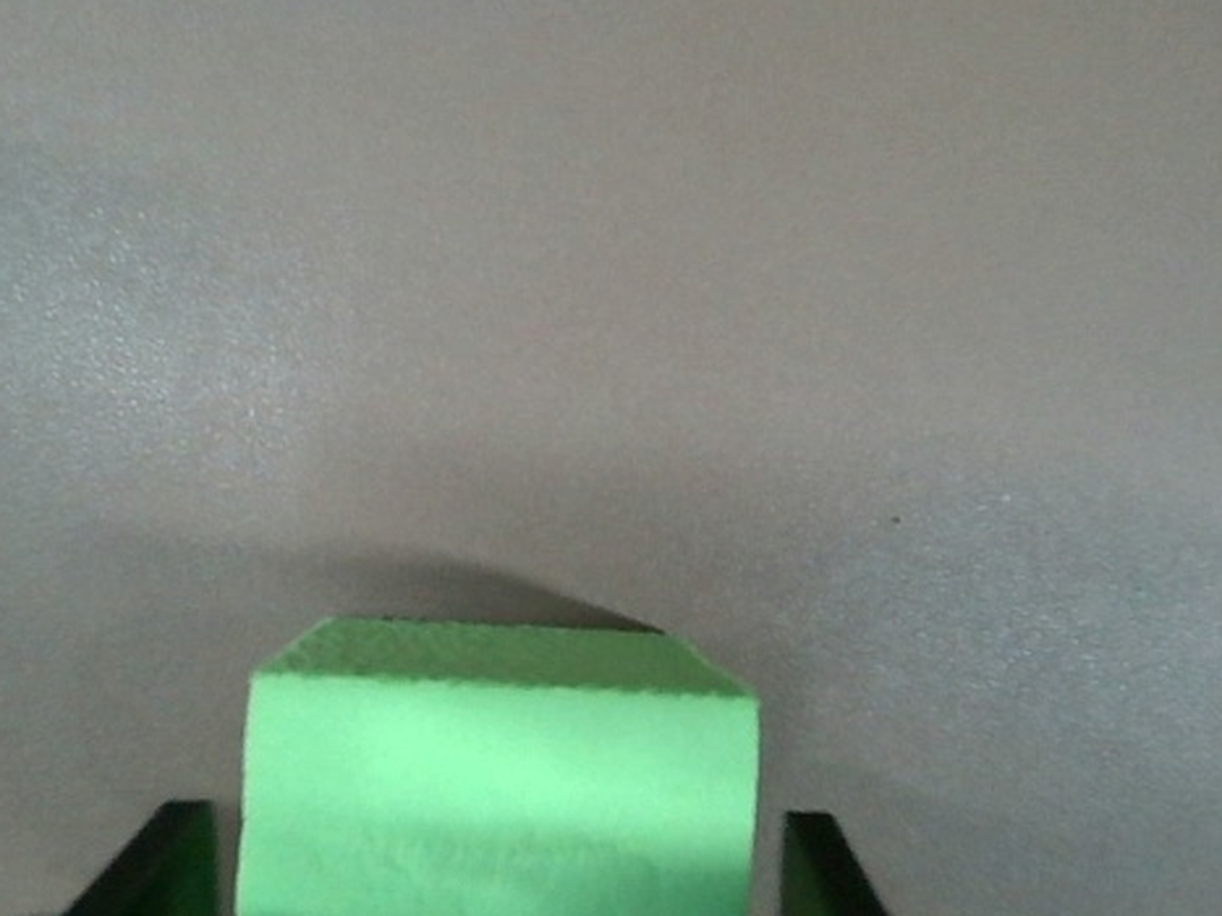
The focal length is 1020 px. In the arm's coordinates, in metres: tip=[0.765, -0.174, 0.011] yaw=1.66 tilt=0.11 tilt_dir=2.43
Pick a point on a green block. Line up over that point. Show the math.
Green block: pixel (495, 893)
Where the gripper would land: (499, 865)
Offset right in the picture ≈ -0.001 m
Offset up in the picture ≈ 0.016 m, ignoring height (the point only appears below the landing spot because of the viewpoint)
Picture right, in the arm's axes = (cos(yaw), sin(yaw)) = (cos(1.66), sin(1.66)) = (-0.089, 0.996)
Picture up, in the arm's axes = (-sin(yaw), cos(yaw)) = (-0.996, -0.089)
Move = offset right × picture right + offset up × picture up = -0.001 × (-0.089, 0.996) + 0.016 × (-0.996, -0.089) = (-0.016, -0.002) m
Goal = tip + move = (0.765, -0.174) + (-0.016, -0.002) = (0.749, -0.176) m
Length of the move = √((-0.016)² + (-0.002)²) = 0.016 m
Lined up already (within 0.02 m)? 0.016 < 0.02, so yes
